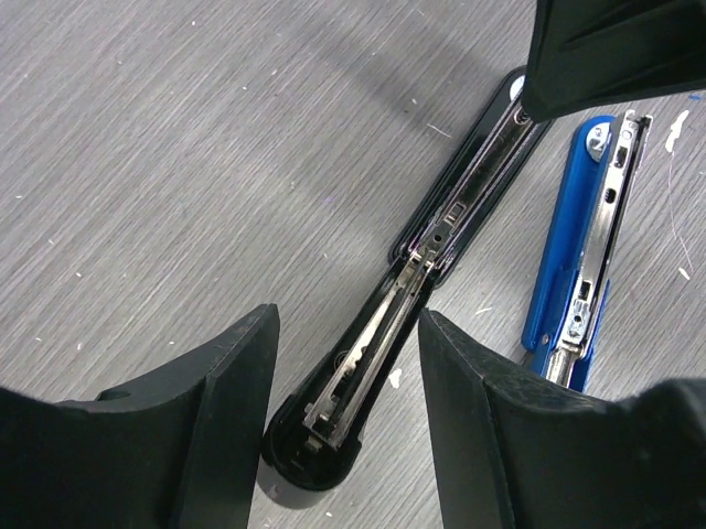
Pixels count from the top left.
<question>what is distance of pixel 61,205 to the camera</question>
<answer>262 millimetres.</answer>
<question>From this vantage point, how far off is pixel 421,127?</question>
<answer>270 millimetres.</answer>
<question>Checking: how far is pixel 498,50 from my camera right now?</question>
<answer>278 millimetres.</answer>
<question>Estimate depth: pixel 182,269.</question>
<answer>257 millimetres.</answer>
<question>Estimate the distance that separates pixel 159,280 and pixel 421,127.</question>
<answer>185 millimetres.</answer>
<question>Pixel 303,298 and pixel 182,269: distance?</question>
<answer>75 millimetres.</answer>
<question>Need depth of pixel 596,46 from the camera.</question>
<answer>136 millimetres.</answer>
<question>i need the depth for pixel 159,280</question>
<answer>256 millimetres.</answer>
